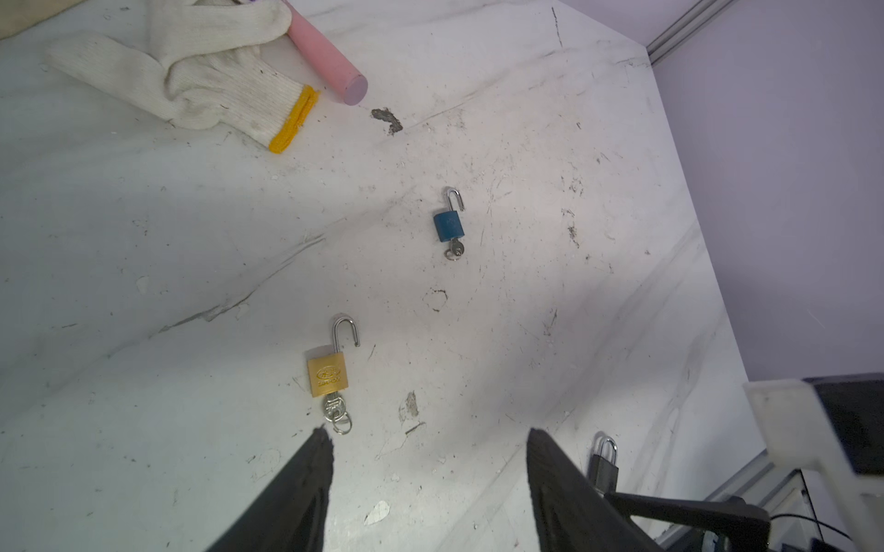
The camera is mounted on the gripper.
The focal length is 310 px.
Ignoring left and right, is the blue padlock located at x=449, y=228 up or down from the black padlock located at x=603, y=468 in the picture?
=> Up
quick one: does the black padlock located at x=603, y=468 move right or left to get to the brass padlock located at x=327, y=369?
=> Left
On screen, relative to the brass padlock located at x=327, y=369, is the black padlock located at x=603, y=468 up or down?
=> Down
